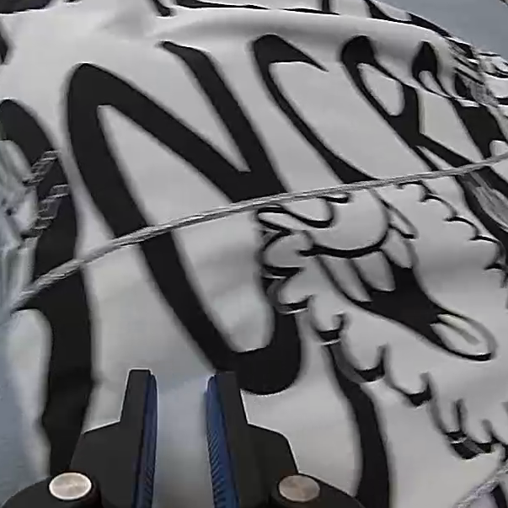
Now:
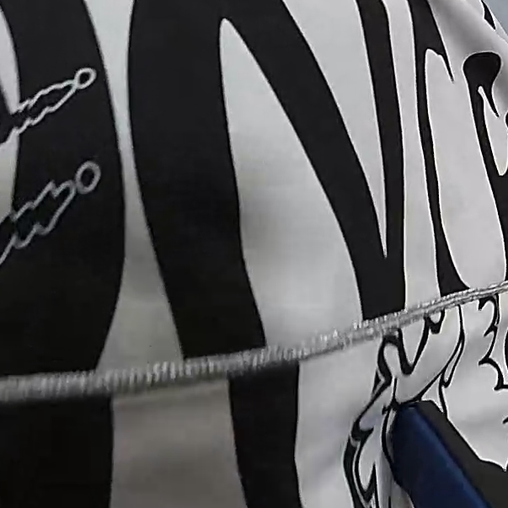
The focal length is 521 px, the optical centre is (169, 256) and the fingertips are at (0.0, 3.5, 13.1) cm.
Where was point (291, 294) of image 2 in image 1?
[158, 203]
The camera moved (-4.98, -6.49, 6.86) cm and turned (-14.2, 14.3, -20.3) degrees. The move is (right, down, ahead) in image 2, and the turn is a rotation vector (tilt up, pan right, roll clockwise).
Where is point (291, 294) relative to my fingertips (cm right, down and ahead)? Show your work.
In image 1: (158, 203)
Lens distortion: small
Corrected for the turn = (158, 203) rotated by (14.2, -14.3, 20.3) degrees = (68, 39)
Disparity in y = 39 - 294 = -255 px
Pixels from centre = 39 - 256 = -217 px
Depth = (focal length × move down - pixels from centre × move ahead) / disparity = (521 × (-6.49) - (-217) × 6.86) / (-255) = (-3381.29 - (-1488.62)) / (-255) = -1892.67 / (-255) = 7.4 cm
Right of the camera = (x - centre x) × depth / focal length = (291 - 169) × 7.4 / 521 = 1.7 cm
Down from the camera = (y - centre y) × depth / focal length = (294 - 256) × 7.4 / 521 = 0.5 cm
Offset = (right, down, depth) - fingertips = (1.7, 0.5, 7.4) - (0.0, 3.5, 13.1) = (1.7, -3.0, -5.7) cm
Between the fingers? no
